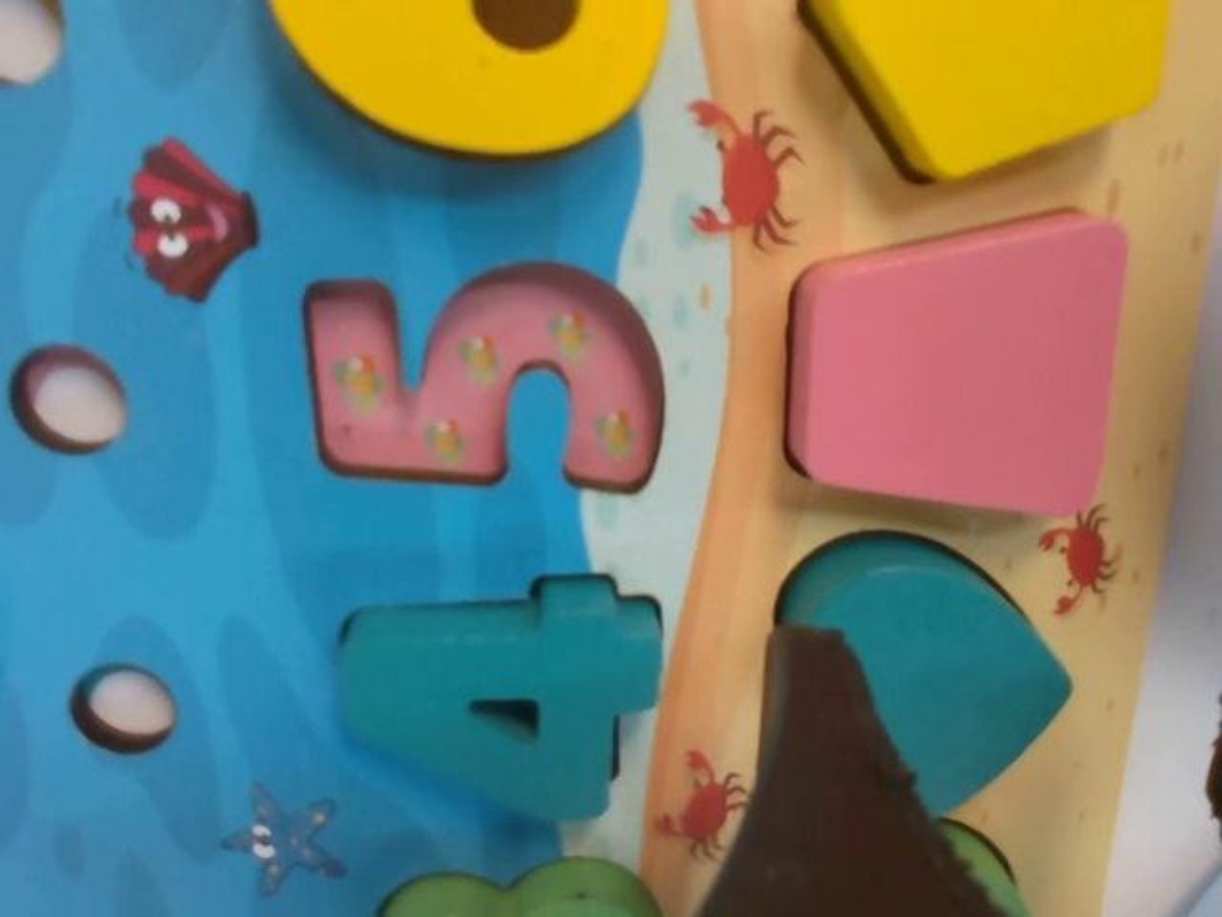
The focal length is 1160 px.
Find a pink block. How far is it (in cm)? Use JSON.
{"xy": [955, 365], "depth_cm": 12.8}
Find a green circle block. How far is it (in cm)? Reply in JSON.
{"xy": [991, 866], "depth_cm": 15.7}
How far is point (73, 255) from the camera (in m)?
0.127
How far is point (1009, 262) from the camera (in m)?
0.124
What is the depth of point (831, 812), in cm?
7.7
